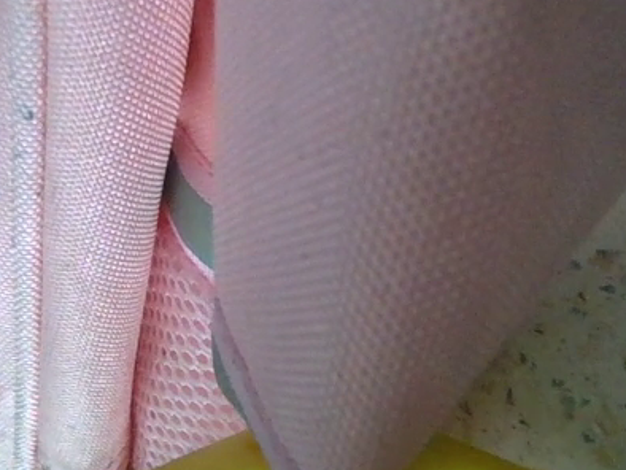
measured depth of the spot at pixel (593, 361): 0.088 m
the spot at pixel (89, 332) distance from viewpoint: 0.132 m
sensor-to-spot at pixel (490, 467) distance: 0.071 m
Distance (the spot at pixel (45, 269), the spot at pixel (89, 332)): 0.016 m
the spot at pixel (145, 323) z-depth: 0.138 m
